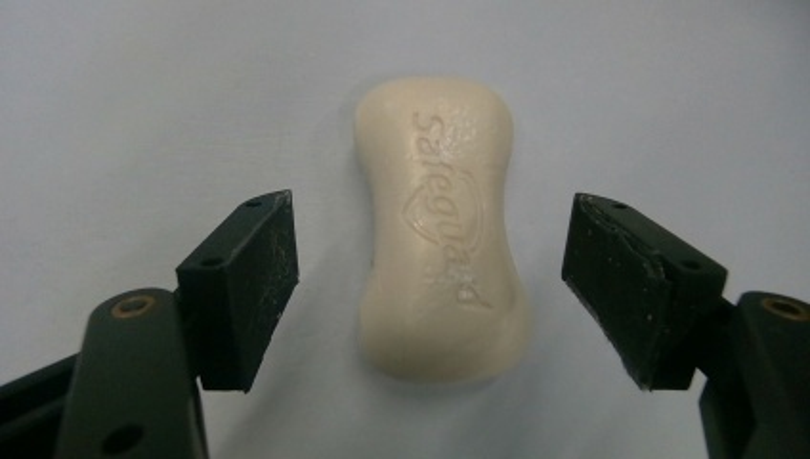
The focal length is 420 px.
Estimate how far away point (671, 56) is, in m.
0.17
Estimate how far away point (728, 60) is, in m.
0.18
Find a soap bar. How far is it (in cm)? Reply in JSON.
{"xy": [446, 314], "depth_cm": 11.2}
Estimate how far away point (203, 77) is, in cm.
14.8
